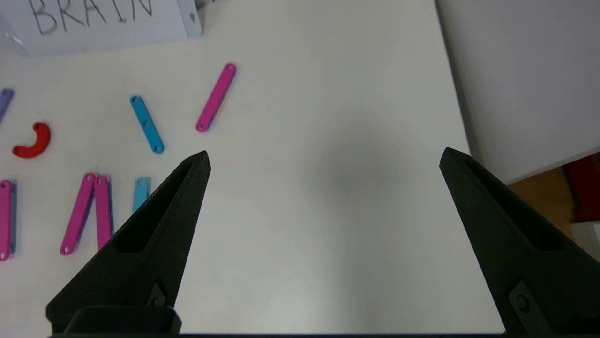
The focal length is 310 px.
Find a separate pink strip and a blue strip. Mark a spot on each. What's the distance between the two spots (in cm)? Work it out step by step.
Separate pink strip: at (5, 184), depth ≈ 49.5 cm
Blue strip: at (144, 119), depth ≈ 50.9 cm
Difference in the image plane ≈ 24.6 cm
Depth difference = 50.9 − 49.5 = 1.4 cm
Straight-line distance = √(difference in the image plane² + depth difference²) = √(24.6² + 1.4²) = 24.6 cm
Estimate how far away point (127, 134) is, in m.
0.514
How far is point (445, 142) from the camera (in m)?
0.474
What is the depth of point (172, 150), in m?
0.501
